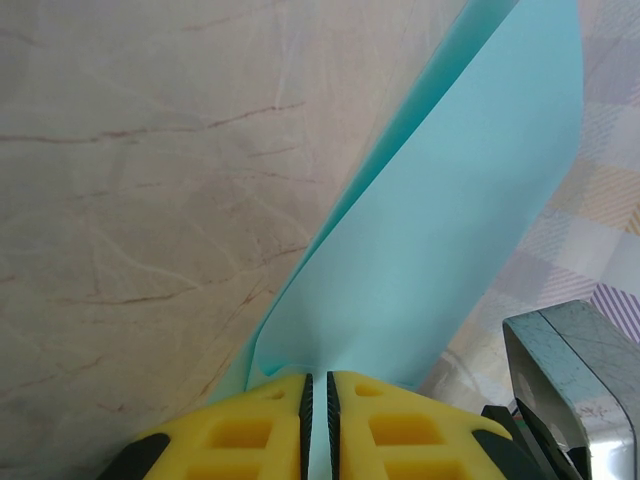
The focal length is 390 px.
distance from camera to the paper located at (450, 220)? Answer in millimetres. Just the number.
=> 114
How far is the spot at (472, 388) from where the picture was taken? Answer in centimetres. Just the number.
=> 23.0
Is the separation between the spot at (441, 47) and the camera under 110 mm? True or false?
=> True.
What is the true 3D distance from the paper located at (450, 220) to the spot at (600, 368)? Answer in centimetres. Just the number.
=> 5.1
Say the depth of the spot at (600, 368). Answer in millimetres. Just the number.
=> 90
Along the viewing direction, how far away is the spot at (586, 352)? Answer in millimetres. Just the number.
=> 95
